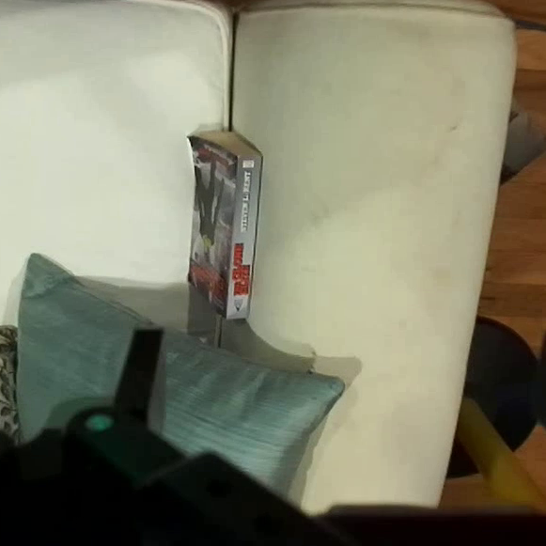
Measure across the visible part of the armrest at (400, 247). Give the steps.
True size ≈ 20.6 cm
Edge pixels: (258, 244), (487, 250)
Size in the image = sqrt((487 - 258)^2 + (250 - 244)^2) = 229 px
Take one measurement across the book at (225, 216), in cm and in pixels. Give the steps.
True size ≈ 19.3 cm
Edge pixels: (225, 131), (225, 319)
Size in the image = 319 - 131 = 188 px
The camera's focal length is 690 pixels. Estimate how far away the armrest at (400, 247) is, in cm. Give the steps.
Distance = focal length * true size / size in the image = 690 * 20.6 / 229 = 62.1 cm
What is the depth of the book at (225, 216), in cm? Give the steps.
Distance = focal length * true size / size in the image = 690 * 19.3 / 188 = 70.8 cm
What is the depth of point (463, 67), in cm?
55.8
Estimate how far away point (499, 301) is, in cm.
131.2
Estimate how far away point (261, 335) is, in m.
0.687
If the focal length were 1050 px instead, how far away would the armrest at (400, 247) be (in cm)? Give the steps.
Distance = focal length * true size / size in the image = 1050 * 20.6 / 229 = 94.5 cm
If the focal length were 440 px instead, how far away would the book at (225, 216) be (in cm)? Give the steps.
Distance = focal length * true size / size in the image = 440 * 19.3 / 188 = 45.2 cm
